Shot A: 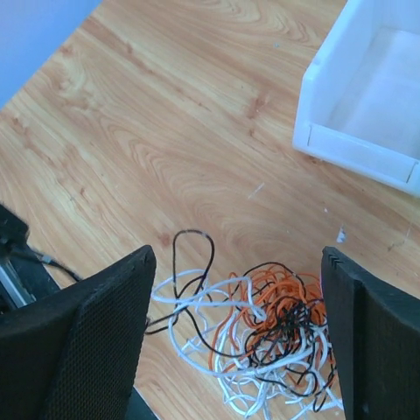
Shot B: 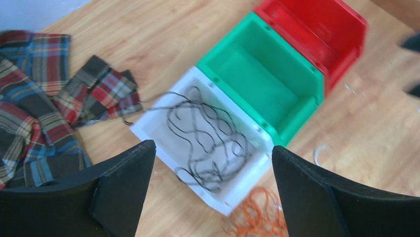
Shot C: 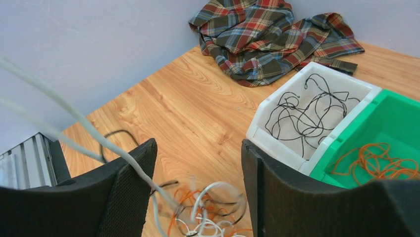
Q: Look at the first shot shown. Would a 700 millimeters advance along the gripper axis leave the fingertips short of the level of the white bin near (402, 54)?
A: No.
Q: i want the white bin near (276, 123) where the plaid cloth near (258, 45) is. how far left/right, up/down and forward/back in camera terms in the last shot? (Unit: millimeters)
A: 2 millimeters left, 191 millimeters up, 128 millimeters forward.
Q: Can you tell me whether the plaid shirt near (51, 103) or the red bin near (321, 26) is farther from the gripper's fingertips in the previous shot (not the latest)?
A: The red bin.
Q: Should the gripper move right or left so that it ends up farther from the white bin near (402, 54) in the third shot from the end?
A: Left.
